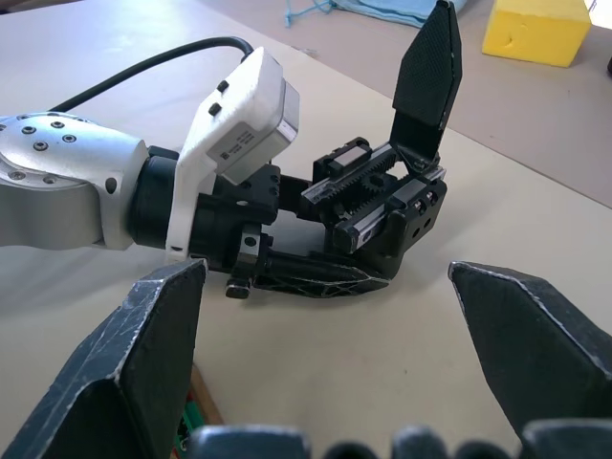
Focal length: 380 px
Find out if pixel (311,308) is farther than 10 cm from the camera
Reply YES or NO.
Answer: YES
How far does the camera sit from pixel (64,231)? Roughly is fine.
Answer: 17 cm
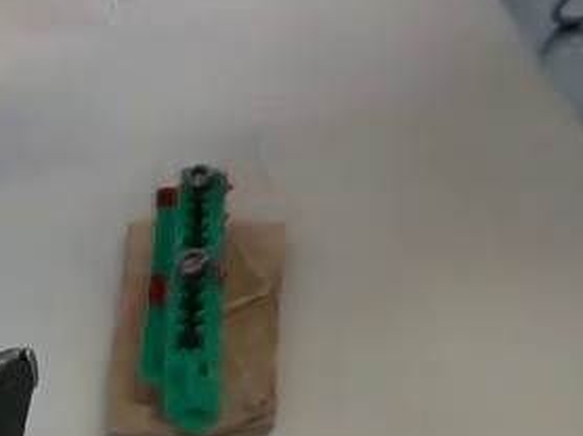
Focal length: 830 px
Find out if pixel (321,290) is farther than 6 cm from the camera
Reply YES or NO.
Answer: YES
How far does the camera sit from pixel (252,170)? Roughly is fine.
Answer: 17 cm
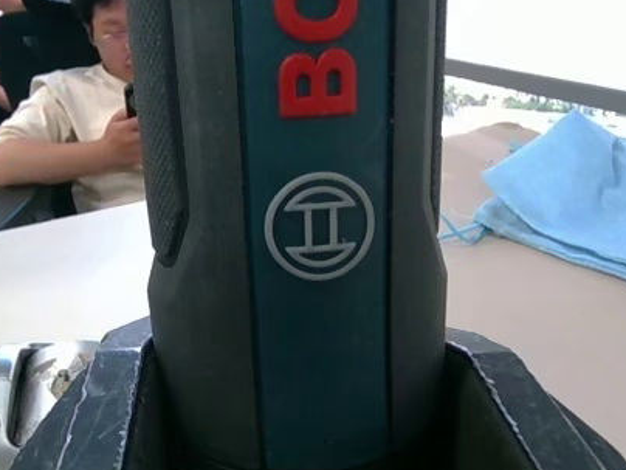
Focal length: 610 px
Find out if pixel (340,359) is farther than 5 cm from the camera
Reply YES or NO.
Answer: YES
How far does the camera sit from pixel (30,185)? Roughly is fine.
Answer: 99 cm
